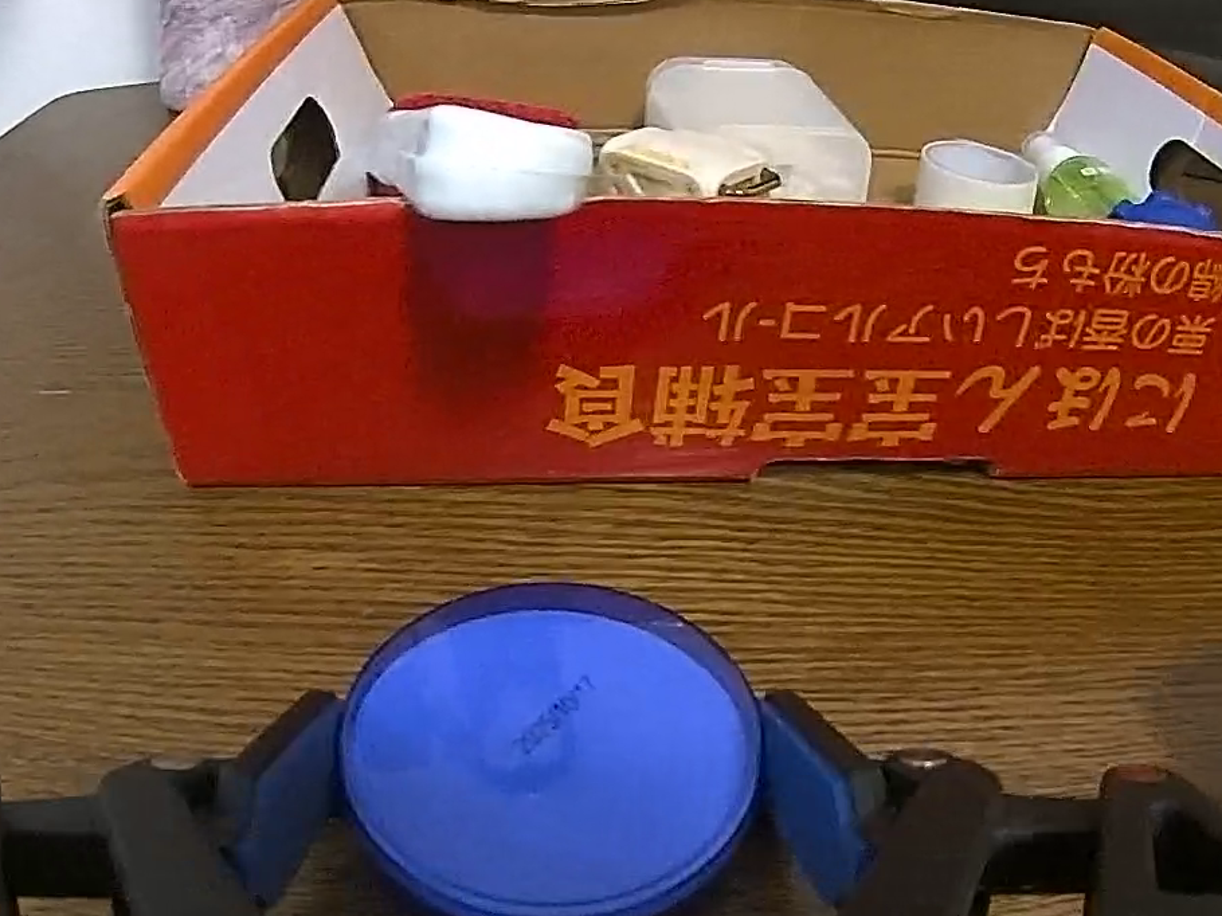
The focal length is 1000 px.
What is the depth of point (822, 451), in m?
0.22
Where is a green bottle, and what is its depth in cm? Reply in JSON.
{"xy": [1077, 183], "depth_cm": 33.1}
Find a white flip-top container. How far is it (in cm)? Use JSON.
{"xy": [486, 163], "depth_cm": 13.6}
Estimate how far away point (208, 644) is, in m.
0.19
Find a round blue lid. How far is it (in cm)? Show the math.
Pixel: (548, 768)
Opposite edges: (336, 760), (760, 760)
Size in the image = 760 - 336 = 424 px
Real size: about 6.2 cm
Distance from the camera = focal length * real size / size in the image = 1000 * 6.2 / 424 = 14.6 cm
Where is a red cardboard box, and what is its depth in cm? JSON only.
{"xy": [774, 364], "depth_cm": 20.4}
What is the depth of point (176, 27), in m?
0.44
